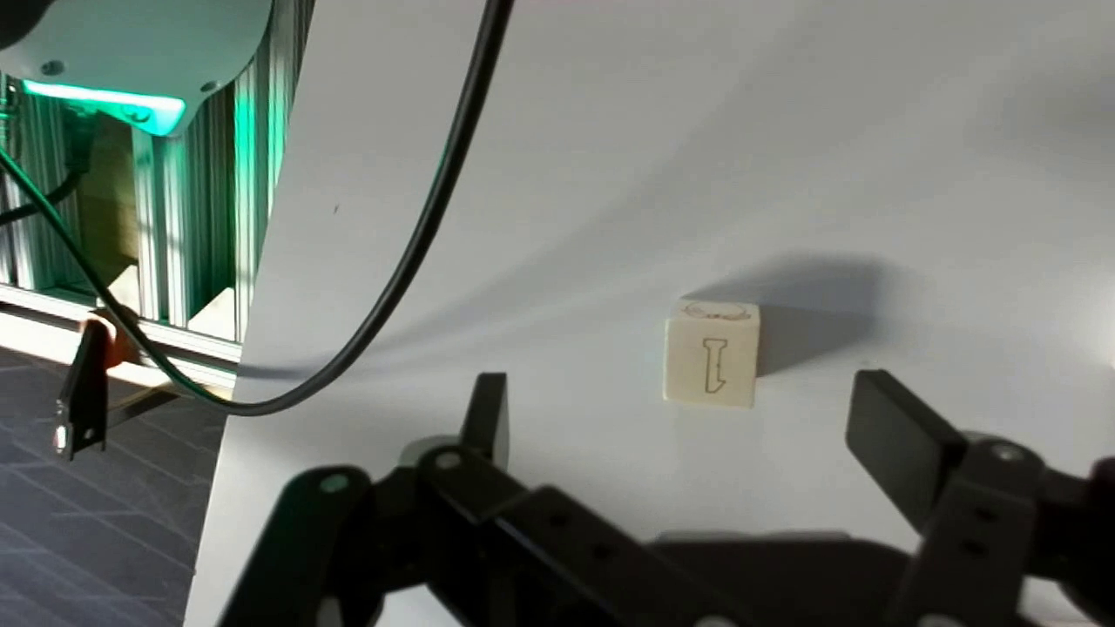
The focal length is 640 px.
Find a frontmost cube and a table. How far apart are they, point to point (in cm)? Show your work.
Frontmost cube: pixel (711, 360), depth ≈ 21.4 cm
Table: pixel (610, 97), depth ≈ 23.0 cm
Gap in the image plane ≈ 9.9 cm
Depth gap = 23.0 - 21.4 = 1.6 cm
Straight-line distance = sqrt(gap in the image plane^2 + depth gap^2) = sqrt(9.9^2 + 1.6^2) = 10.0 cm
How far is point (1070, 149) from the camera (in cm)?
20.0
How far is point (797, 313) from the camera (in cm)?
23.4
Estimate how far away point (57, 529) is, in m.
2.173
